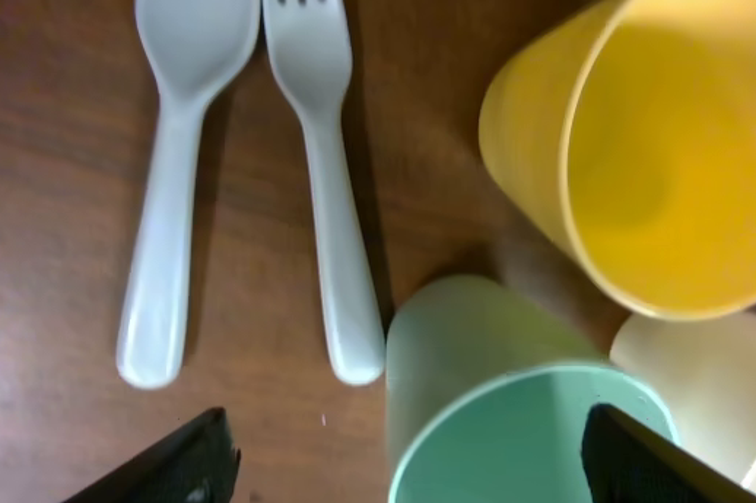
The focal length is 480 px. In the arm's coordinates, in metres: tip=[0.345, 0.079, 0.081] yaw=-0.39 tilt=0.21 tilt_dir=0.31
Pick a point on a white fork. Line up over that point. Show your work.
White fork: pixel (304, 24)
Where the gripper would land: (373, 278)
Offset right in the image ≈ -0.021 m
Offset up in the image ≈ 0.085 m
Image right, in the arm's axes = (cos(yaw), sin(yaw)) = (cos(-0.39), sin(-0.39)) = (0.925, -0.380)
Image up, in the arm's axes = (-sin(yaw), cos(yaw)) = (0.380, 0.925)
Move = offset right * image right + offset up * image up = -0.021 * (0.925, -0.380) + 0.085 * (0.380, 0.925) = (0.013, 0.087) m
Goal = tip + move = (0.345, 0.079) + (0.013, 0.087) = (0.358, 0.166) m
Length of the move = sqrt(0.013^2 + 0.087^2) = 0.088 m
Already lined up (within 0.02 m)? 0.088 >= 0.02, so no
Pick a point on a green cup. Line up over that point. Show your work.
Green cup: pixel (498, 379)
Where the gripper would land: (373, 278)
Offset right in the image ≈ 0.021 m
Offset up in the image ≈ 0.005 m (measured parallel to the ground, though from here the point appears below the landing spot)
Image right, in the arm's axes = (cos(yaw), sin(yaw)) = (cos(-0.39), sin(-0.39)) = (0.925, -0.380)
Image up, in the arm's axes = (-sin(yaw), cos(yaw)) = (0.380, 0.925)
Move = offset right * image right + offset up * image up = 0.021 * (0.925, -0.380) + 0.005 * (0.380, 0.925) = (0.021, -0.003) m
Goal = tip + move = (0.345, 0.079) + (0.021, -0.003) = (0.366, 0.076) m
Length of the move = sqrt(0.021^2 + (-0.003)^2) = 0.021 m
Already lined up (within 0.02 m)? 0.021 >= 0.02, so no
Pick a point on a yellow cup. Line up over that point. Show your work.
Yellow cup: pixel (680, 126)
Where the gripper would land: (373, 278)
Offset right in the image ≈ 0.088 m
Offset up in the image ≈ 0.058 m
Image right, in the arm's axes = (cos(yaw), sin(yaw)) = (cos(-0.39), sin(-0.39)) = (0.925, -0.380)
Image up, in the arm's axes = (-sin(yaw), cos(yaw)) = (0.380, 0.925)
Move = offset right * image right + offset up * image up = 0.088 * (0.925, -0.380) + 0.058 * (0.380, 0.925) = (0.103, 0.020) m
Goal = tip + move = (0.345, 0.079) + (0.103, 0.020) = (0.448, 0.099) m
Length of the move = sqrt(0.103^2 + 0.020^2) = 0.105 m
Already lined up (within 0.02 m)? 0.105 >= 0.02, so no
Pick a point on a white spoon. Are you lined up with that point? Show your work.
White spoon: pixel (197, 31)
Where the gripper would land: (373, 278)
Offset right in the image ≈ -0.051 m
Offset up in the image ≈ 0.082 m
Image right, in the arm's axes = (cos(yaw), sin(yaw)) = (cos(-0.39), sin(-0.39)) = (0.925, -0.380)
Image up, in the arm's axes = (-sin(yaw), cos(yaw)) = (0.380, 0.925)
Move = offset right * image right + offset up * image up = -0.051 * (0.925, -0.380) + 0.082 * (0.380, 0.925) = (-0.016, 0.095) m
Goal = tip + move = (0.345, 0.079) + (-0.016, 0.095) = (0.329, 0.174) m
Length of the move = sqrt((-0.016)^2 + 0.095^2) = 0.096 m
Lined up (within 0.02 m)? 0.096 >= 0.02, so no
